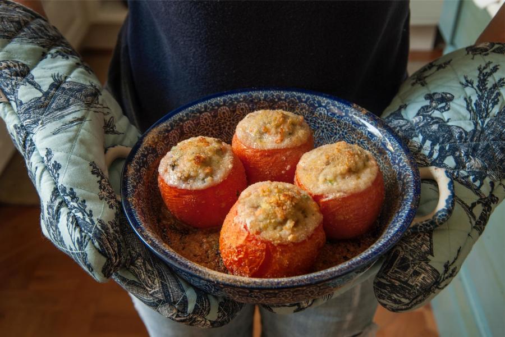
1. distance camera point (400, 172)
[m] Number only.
0.645
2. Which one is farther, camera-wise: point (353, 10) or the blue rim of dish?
point (353, 10)
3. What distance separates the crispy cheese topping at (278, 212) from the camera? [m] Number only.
0.579
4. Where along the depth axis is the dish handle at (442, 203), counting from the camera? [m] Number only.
0.624
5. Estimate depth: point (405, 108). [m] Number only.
0.743
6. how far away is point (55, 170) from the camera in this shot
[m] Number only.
0.609
